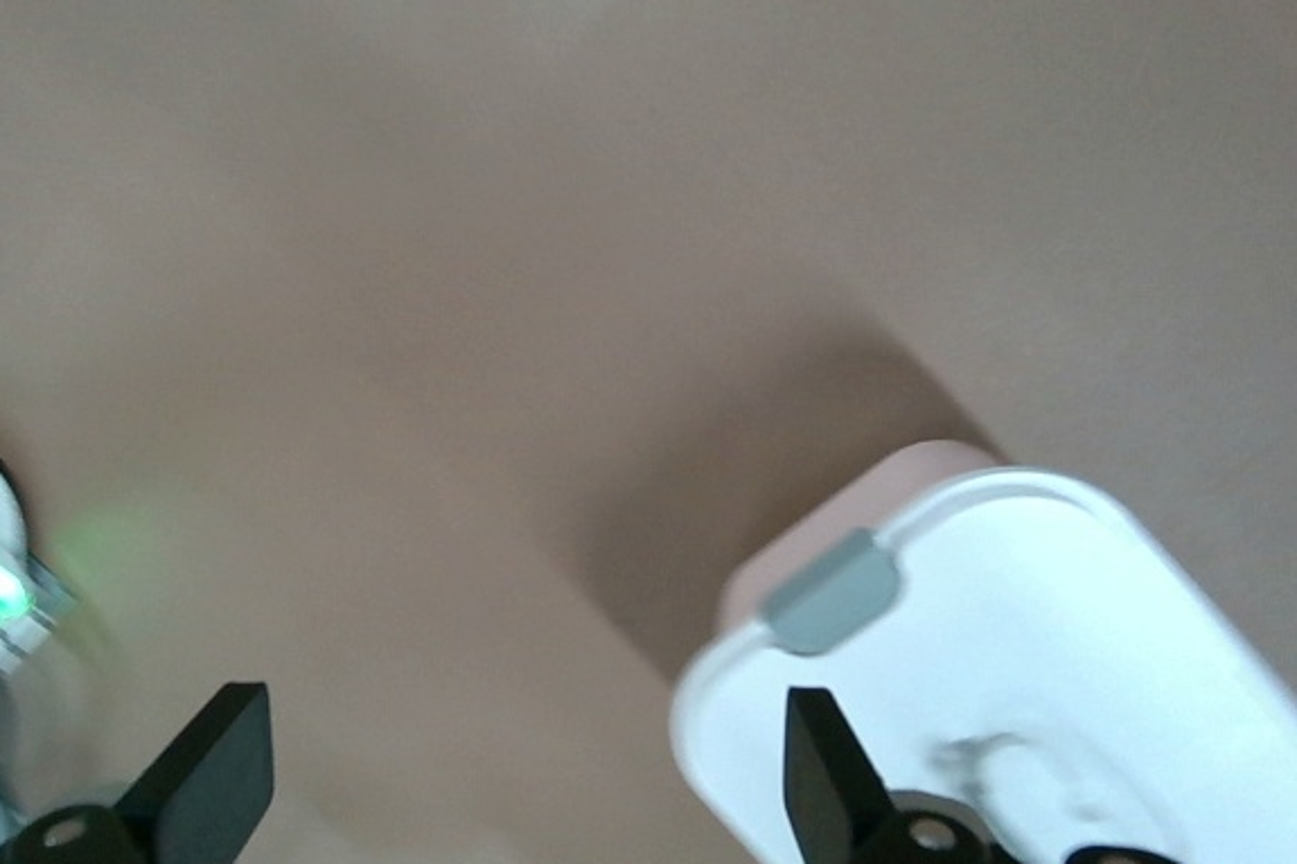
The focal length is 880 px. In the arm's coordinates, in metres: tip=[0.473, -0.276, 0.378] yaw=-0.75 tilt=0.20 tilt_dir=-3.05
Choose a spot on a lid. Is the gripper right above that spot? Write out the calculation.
Lid: pixel (1029, 668)
Where the gripper would land: (648, 357)
Gap right in the picture ≈ 0.180 m
Gap up in the picture ≈ -0.113 m
Picture right, in the arm's axes = (cos(yaw), sin(yaw)) = (cos(-0.75), sin(-0.75)) = (0.732, -0.682)
Picture up, in the arm's axes = (-sin(yaw), cos(yaw)) = (0.682, 0.732)
Move = gap right × picture right + gap up × picture up = 0.180 × (0.732, -0.682) + (-0.113) × (0.682, 0.732) = (0.055, -0.205) m
New position = tip + move = (0.473, -0.276) + (0.055, -0.205) = (0.528, -0.481) m
Length of the move = √(0.055² + (-0.205)²) = 0.212 m
Lined up (within 0.02 m)? 0.212 ≥ 0.02, so no
